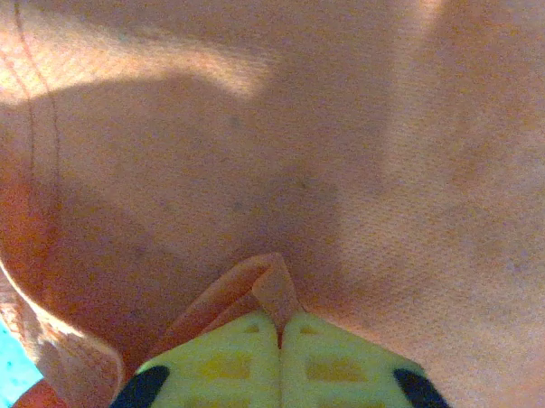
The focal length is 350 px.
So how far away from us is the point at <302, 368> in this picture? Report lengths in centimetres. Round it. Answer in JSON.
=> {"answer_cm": 6}
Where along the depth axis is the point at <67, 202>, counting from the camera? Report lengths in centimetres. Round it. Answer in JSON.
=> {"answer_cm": 10}
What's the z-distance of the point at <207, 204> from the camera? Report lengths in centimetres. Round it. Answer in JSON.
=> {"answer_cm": 10}
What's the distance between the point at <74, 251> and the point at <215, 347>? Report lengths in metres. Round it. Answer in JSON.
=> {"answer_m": 0.06}
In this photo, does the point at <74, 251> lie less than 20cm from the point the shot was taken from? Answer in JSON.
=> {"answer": true}
